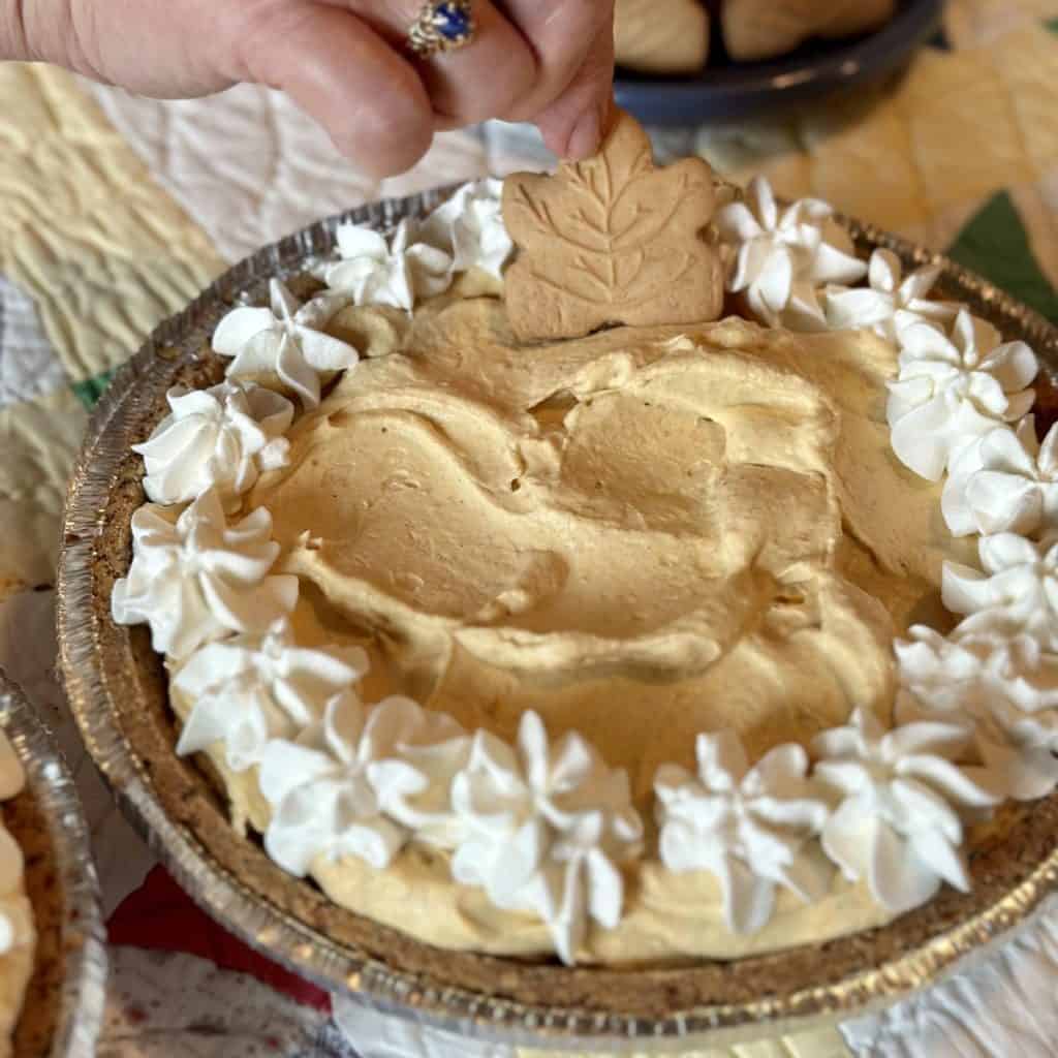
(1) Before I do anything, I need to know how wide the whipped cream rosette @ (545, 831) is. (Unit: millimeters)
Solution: That'd be about 39 mm.
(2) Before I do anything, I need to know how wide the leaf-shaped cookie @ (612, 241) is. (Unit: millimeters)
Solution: That'd be about 54 mm.
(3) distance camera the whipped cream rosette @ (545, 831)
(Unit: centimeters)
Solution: The camera is 38.5 cm from the whipped cream rosette @ (545, 831).
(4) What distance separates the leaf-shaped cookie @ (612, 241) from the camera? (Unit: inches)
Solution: Its depth is about 18.5 in.
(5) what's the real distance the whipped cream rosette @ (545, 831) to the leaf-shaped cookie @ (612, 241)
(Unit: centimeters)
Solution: Best guess: 15.8 cm.
